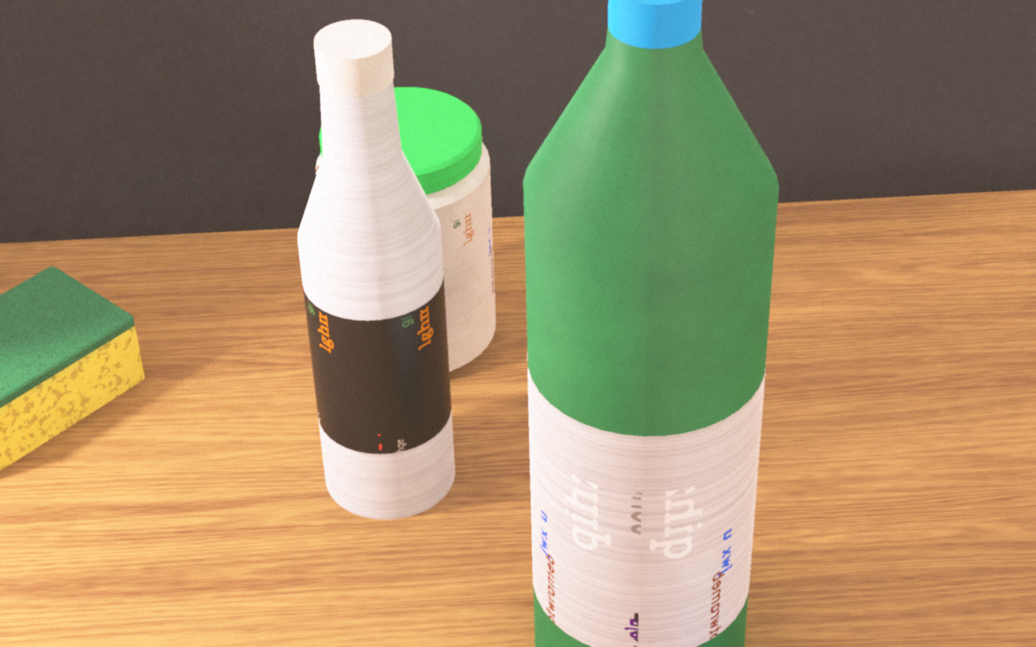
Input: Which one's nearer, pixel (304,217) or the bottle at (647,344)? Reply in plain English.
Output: The nearer one is the bottle at (647,344).
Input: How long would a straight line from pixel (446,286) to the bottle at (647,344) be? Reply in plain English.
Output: Close to 26.8 cm.
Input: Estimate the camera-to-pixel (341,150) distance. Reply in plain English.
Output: Maybe 76.6 cm.
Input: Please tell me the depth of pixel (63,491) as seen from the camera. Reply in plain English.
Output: I'd estimate 89.1 cm.
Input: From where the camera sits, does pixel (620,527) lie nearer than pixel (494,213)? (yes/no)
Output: Yes.
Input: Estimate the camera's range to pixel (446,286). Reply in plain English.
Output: About 91.0 cm.
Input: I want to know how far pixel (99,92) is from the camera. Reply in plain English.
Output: 105.0 cm or so.
